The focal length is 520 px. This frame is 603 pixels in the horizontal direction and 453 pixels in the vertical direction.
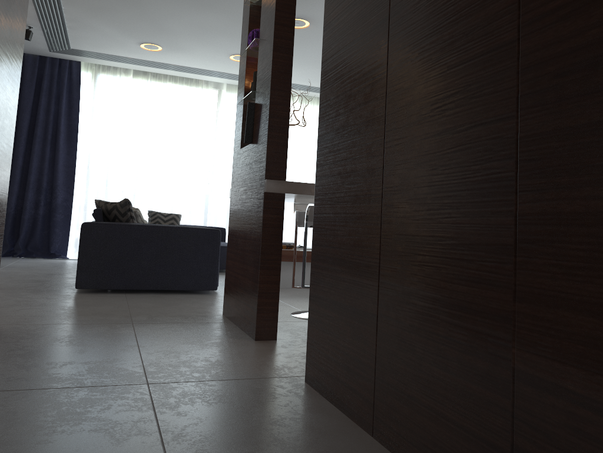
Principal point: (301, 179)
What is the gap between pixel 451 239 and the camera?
112 cm

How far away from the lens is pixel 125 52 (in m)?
6.34

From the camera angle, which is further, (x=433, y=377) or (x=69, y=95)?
(x=69, y=95)

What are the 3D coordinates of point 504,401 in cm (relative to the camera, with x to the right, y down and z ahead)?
(37, 40, 94)

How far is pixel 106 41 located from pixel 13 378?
16.4 ft

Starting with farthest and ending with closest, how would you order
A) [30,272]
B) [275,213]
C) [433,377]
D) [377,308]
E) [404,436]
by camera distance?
1. [30,272]
2. [275,213]
3. [377,308]
4. [404,436]
5. [433,377]

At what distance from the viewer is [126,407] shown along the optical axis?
1.48m

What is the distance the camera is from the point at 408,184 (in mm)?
1300

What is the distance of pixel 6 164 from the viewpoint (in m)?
2.32

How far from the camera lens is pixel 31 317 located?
2718 mm

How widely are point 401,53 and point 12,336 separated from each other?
2.03 m

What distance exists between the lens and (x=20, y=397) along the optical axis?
151 centimetres

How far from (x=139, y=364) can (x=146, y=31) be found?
4441 millimetres

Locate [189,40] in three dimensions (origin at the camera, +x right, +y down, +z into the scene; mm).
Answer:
(-1248, -1551, 5788)

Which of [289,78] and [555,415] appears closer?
[555,415]

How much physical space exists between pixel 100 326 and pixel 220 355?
80cm

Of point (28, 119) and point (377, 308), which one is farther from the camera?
point (28, 119)

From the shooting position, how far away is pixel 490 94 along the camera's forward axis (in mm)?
1046

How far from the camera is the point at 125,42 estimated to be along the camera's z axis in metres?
5.98

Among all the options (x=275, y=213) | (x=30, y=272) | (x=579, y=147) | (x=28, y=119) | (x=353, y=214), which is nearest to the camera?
(x=579, y=147)

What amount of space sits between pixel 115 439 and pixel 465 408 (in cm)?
83

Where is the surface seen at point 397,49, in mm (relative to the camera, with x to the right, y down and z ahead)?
(260, -353, 1413)

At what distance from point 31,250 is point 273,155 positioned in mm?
5206
